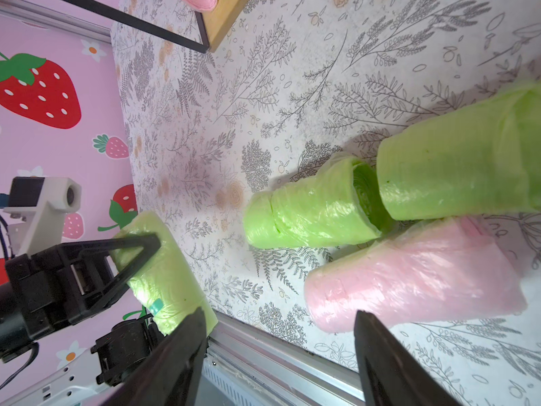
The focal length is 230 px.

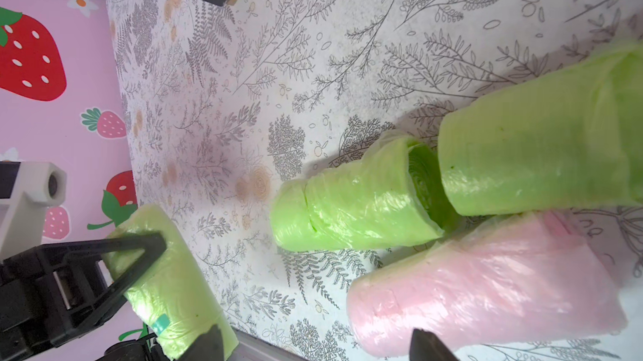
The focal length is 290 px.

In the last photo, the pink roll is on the right.
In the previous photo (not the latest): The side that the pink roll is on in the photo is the right.
